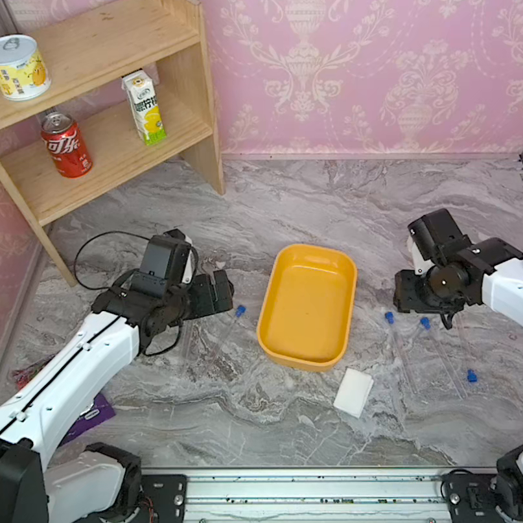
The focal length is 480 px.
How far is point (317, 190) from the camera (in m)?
1.161
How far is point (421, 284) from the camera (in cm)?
75.8
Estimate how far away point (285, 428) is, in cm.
82.3
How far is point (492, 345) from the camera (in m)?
0.918
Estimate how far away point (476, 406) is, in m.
0.846
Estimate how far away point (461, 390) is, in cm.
85.6
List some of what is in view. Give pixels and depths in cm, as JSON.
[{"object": "test tube", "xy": [425, 321], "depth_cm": 94.7}, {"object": "test tube", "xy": [389, 317], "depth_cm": 94.8}, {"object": "white wiping cloth", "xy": [355, 388], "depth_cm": 86.3}, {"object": "yellow white tin can", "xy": [16, 63], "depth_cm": 67.5}, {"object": "wooden two-tier shelf", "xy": [62, 110], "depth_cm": 115.6}, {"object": "green white juice carton", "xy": [139, 87], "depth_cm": 86.5}]
